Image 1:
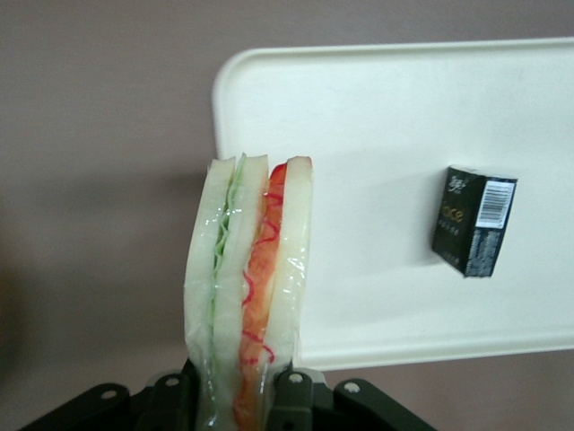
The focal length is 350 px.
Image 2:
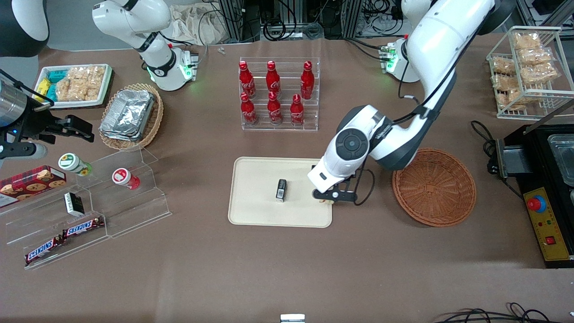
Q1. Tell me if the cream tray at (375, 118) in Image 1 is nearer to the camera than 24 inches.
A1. Yes

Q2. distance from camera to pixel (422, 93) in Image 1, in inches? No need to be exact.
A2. 10 inches

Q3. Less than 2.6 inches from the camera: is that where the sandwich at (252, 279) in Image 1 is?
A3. No

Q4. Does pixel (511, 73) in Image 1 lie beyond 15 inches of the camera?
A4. No

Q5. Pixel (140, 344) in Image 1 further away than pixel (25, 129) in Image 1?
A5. Yes

